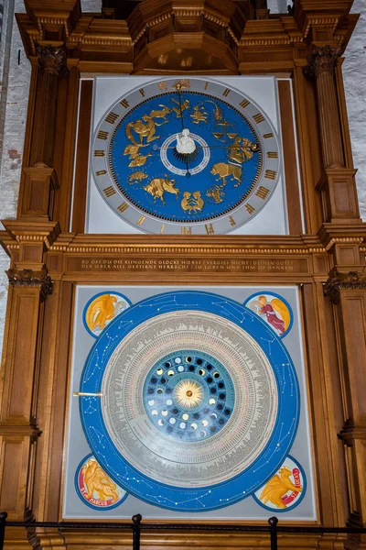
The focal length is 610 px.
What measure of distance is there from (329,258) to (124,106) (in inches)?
119

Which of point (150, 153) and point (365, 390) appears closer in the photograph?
point (365, 390)

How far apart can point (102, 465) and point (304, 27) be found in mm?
5448

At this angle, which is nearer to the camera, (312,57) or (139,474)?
(139,474)

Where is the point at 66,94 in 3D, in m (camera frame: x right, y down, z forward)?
(-1.39, -2.15, 7.30)

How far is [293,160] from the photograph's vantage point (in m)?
7.06

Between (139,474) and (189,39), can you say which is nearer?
(139,474)

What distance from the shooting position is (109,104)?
7320 mm

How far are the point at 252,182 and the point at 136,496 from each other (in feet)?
11.7

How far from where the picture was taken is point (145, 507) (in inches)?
224

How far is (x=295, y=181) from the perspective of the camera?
22.8 ft

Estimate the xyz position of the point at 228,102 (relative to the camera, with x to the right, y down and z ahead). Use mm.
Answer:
(547, -2083, 7371)

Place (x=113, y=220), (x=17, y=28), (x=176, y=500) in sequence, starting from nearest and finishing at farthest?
(x=176, y=500), (x=113, y=220), (x=17, y=28)

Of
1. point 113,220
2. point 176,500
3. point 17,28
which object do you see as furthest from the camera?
point 17,28

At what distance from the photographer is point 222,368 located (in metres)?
6.11

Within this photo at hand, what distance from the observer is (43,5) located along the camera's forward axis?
7070mm

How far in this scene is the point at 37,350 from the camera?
5984 millimetres

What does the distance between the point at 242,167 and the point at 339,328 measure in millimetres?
2176

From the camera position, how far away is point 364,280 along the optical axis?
6.13m

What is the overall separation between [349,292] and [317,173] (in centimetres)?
157

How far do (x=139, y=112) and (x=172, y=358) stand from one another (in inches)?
119

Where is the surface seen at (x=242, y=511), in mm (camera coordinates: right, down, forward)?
(550, 2204, 5688)

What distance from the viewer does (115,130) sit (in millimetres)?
7191
